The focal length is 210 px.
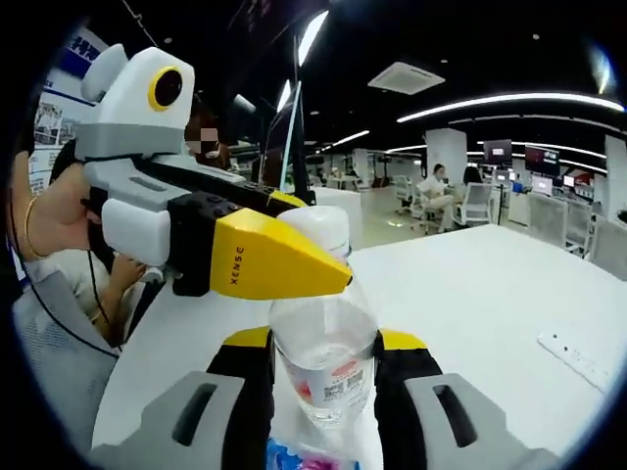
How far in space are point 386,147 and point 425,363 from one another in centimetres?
595.5

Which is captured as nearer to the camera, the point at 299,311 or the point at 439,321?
the point at 299,311

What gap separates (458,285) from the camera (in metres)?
0.32

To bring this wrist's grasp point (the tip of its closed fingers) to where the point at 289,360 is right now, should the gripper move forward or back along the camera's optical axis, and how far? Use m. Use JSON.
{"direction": "back", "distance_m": 0.039}

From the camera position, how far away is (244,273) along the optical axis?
60 millimetres

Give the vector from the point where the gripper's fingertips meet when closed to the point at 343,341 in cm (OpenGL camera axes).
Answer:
(-0.2, 0.9, 4.1)

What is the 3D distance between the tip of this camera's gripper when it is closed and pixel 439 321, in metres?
0.20

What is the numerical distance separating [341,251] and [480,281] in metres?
0.39

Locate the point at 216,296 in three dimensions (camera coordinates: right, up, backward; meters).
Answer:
(-0.199, -0.107, -0.341)

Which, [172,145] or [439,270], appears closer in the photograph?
[172,145]

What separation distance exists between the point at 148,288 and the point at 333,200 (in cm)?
165.0

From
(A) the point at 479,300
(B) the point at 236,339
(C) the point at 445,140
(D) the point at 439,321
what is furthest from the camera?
(C) the point at 445,140

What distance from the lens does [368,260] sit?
0.46 m

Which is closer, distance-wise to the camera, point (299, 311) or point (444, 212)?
point (299, 311)

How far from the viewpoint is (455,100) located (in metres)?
2.77

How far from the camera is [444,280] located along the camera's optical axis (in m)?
0.34

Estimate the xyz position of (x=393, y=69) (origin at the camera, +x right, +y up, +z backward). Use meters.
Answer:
(0.975, 2.333, -1.990)

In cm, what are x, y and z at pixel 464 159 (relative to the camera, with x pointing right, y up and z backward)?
(379.4, 213.0, -424.4)

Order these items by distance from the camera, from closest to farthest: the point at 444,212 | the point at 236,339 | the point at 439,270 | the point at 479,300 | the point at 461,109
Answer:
the point at 236,339 → the point at 479,300 → the point at 439,270 → the point at 444,212 → the point at 461,109

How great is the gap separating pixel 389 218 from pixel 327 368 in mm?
4212

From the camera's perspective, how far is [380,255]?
0.49m

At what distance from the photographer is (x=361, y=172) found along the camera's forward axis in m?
5.40

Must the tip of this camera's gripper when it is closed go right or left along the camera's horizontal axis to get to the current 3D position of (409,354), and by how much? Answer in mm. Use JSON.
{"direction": "right", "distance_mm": 27}

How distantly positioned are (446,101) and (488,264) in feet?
14.57

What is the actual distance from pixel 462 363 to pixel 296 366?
8.07 inches

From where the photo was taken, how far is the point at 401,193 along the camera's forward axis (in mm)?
4228

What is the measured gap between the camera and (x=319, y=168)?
5389 millimetres
